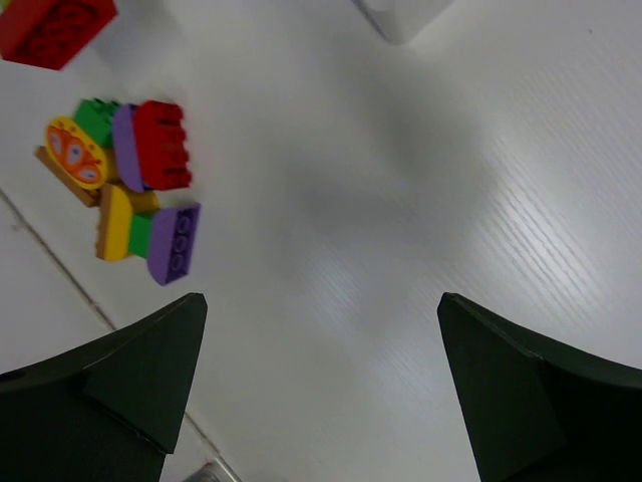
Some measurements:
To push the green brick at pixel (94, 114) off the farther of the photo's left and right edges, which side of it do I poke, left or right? left
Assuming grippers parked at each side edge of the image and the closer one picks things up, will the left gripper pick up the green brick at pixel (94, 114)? yes
